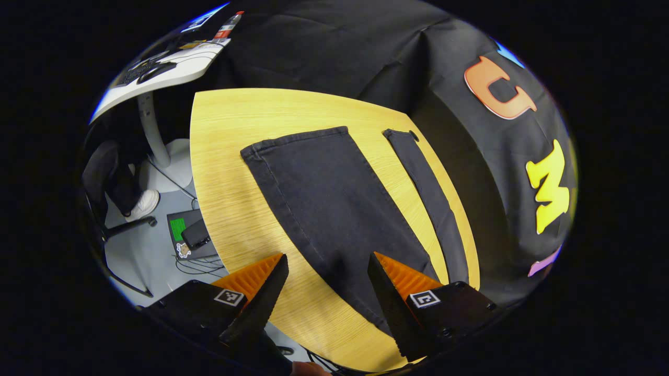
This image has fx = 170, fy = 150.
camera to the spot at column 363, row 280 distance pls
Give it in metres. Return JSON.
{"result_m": 0.166}
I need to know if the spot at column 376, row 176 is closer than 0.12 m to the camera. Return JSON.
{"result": false}
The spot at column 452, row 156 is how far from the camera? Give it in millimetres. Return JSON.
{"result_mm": 497}
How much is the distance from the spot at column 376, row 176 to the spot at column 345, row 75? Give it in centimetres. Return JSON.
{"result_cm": 56.8}
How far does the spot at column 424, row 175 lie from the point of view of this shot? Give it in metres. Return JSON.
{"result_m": 0.363}
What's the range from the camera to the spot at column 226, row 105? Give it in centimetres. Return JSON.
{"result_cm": 17.0}
